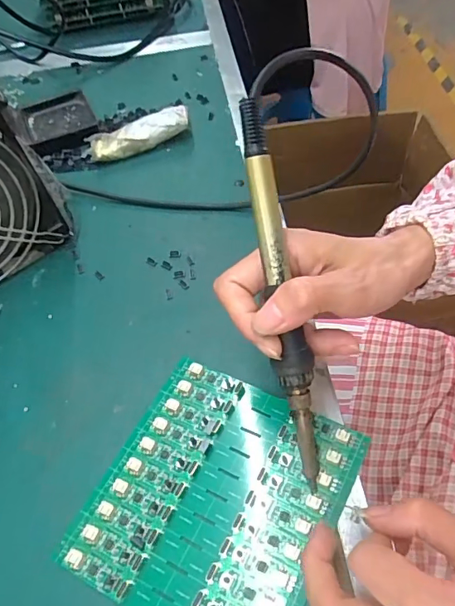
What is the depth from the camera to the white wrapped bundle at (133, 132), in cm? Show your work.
Edges: (89, 154), (188, 116)
Physical size across the view ≈ 9.7 cm
Size in the image = √((188 − 89)² + (154 − 116)²) = 106 px
Focal length ≈ 470 px
Distance from the camera = focal length × physical size ÷ size in the image = 470 × 9.7 ÷ 106 = 43.0 cm
